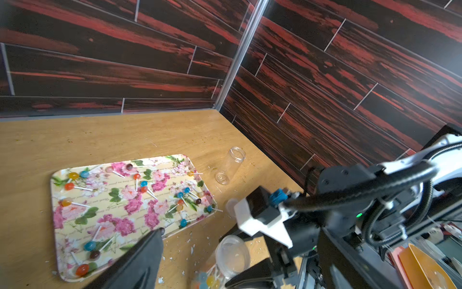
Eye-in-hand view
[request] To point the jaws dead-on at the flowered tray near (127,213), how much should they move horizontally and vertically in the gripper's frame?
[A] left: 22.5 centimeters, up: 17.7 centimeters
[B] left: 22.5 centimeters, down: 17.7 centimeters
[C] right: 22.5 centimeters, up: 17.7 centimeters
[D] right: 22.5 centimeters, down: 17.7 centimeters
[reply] B
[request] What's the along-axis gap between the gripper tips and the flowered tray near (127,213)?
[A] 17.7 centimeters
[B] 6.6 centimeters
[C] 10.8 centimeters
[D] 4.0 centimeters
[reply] A
